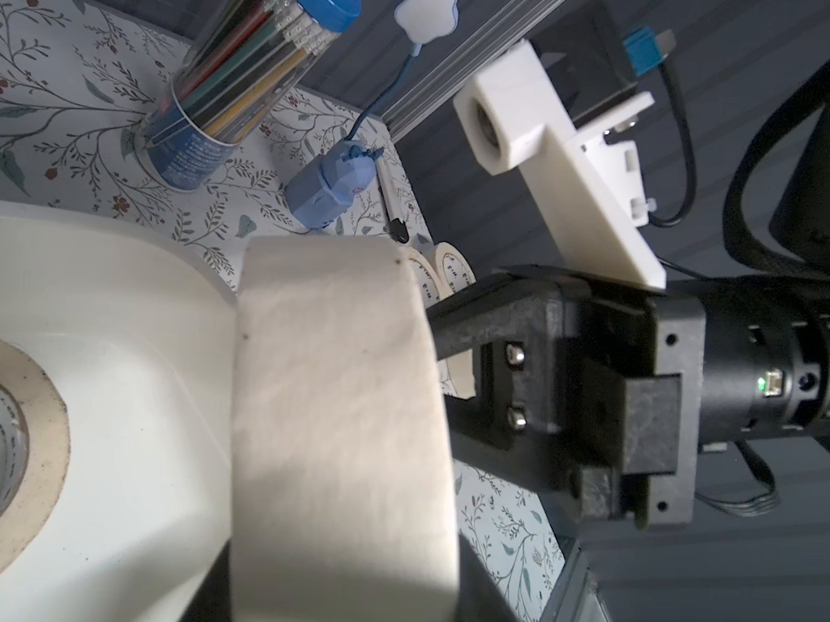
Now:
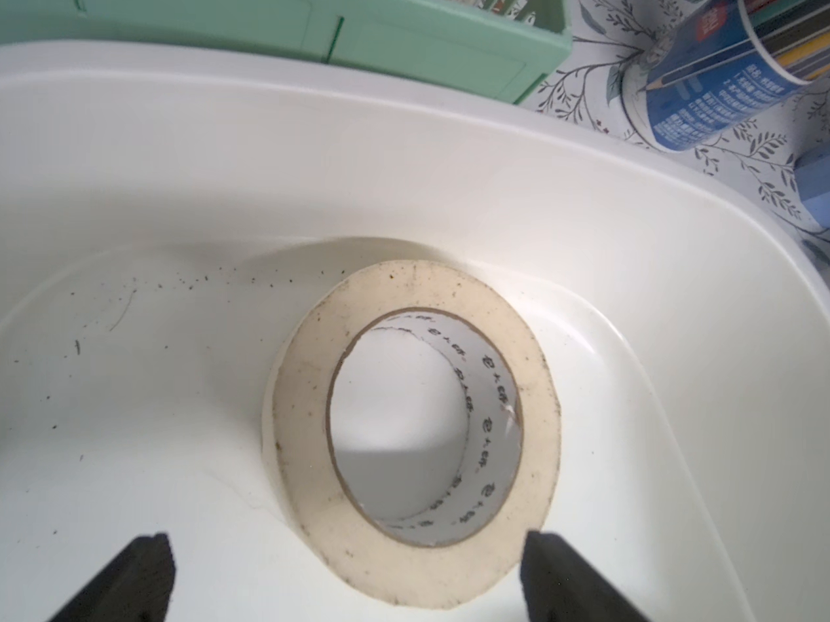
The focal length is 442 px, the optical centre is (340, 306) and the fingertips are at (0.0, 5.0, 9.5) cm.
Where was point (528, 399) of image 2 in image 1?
[31, 408]
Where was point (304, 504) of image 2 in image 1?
out of view
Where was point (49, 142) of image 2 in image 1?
out of view
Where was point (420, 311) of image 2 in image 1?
out of view
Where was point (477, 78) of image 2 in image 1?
out of view
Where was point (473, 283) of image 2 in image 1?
out of view
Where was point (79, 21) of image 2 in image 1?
out of view
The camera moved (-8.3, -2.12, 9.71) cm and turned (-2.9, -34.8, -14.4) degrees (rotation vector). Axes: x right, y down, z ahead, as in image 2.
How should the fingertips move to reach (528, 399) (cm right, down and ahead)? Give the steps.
Match in image 1: (31, 408)
Lens distortion: small
Without the rotation = (31, 408) rotated by (2.9, 34.8, 14.4) degrees = (328, 333)
Disparity in x = 328 - 528 = -200 px
Pixels from centre = 328 - 340 = -12 px
Depth = (focal length · move right - pixels from centre · move ahead) / disparity = (442 · (-8.3) - (-12) · 9.71) / (-200) = (-3668.6 - (-116.52)) / (-200) = -3552.08 / (-200) = 17.8 cm
Right of the camera ≈ 7.6 cm
Down from the camera ≈ 3.5 cm
From the fingertips = (right, down, depth) - fingertips = (7.6, 3.5, 17.8) - (0.0, 5.0, 9.5) = (7.6, -1.5, 8.3) cm
Would the fingertips close on that exact spot? no
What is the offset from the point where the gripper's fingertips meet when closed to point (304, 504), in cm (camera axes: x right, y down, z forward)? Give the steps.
Match in image 1: out of view, so can't triangulate
Depth ≈ 14.5 cm
Right of the camera ≈ -1.2 cm
Down from the camera ≈ 6.1 cm
From the fingertips = (right, down, depth) - fingertips = (-1.2, 6.1, 14.5) - (0.0, 5.0, 9.5) = (-1.2, 1.1, 5.0) cm
Would the fingertips close on that exact spot? no
